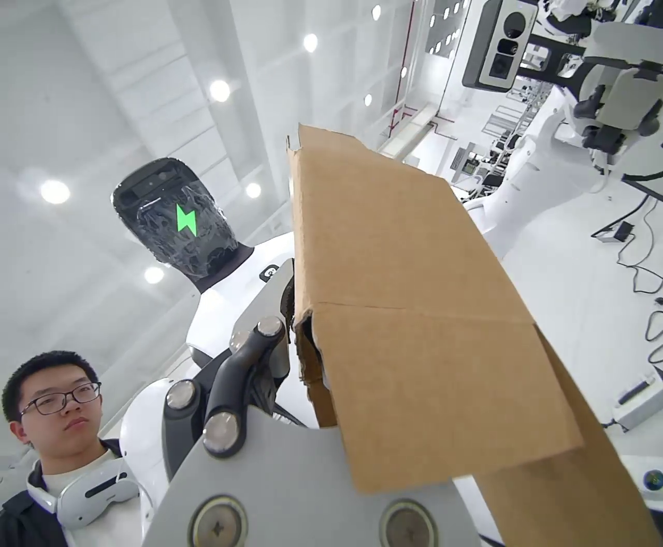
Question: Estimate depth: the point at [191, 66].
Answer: 9.5 feet

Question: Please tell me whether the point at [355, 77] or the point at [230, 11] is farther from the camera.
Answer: the point at [355, 77]

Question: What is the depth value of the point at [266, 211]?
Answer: 15.9 feet

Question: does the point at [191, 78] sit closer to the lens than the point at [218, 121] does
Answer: yep

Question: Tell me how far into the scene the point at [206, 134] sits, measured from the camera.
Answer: 11.2 feet

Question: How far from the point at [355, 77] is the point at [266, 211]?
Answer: 10.5 feet

